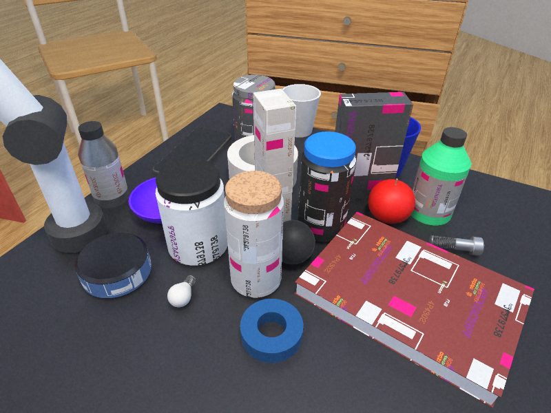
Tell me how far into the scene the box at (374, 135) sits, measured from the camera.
22 inches
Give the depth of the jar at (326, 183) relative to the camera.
20 inches
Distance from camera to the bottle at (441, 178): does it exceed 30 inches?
nope
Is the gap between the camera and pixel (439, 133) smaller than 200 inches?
yep
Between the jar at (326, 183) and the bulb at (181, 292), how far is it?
8 inches
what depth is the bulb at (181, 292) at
19 inches
